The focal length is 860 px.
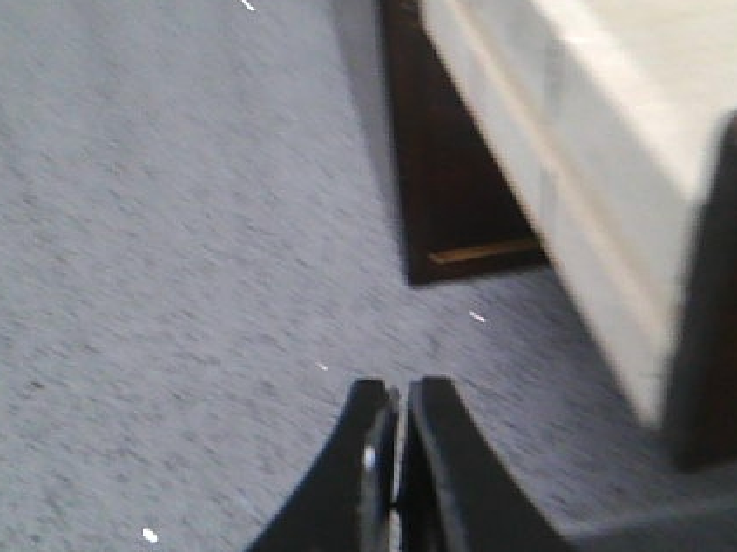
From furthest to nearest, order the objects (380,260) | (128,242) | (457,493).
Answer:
(128,242)
(380,260)
(457,493)

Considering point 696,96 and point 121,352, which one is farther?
point 121,352

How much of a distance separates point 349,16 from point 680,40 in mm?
181

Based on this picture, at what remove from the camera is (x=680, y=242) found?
137mm

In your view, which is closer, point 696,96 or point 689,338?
point 689,338

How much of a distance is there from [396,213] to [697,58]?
0.430ft

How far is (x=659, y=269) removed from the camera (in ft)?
0.48

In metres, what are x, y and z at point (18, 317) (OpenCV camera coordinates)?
(-0.146, 0.017, 0.371)

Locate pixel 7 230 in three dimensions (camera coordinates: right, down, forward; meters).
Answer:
(-0.171, -0.022, 0.417)

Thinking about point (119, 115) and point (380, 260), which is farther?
point (119, 115)

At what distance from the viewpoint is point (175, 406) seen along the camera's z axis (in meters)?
0.33

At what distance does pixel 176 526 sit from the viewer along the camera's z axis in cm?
28.9

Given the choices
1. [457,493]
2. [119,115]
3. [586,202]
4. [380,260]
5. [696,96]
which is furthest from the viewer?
[119,115]

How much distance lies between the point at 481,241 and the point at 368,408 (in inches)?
10.07

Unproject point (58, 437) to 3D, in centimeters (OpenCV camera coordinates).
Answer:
(-11.1, 5.7, 32.1)

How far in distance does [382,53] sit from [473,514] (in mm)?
234

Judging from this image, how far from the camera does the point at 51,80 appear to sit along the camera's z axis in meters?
0.53

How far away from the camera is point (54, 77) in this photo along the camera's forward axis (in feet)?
1.75

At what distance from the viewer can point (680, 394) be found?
0.15 m

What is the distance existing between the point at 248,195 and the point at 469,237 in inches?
4.96

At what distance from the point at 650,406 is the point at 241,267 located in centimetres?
24.6

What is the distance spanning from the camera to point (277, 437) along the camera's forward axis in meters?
0.31

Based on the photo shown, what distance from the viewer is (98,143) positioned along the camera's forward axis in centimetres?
46.9
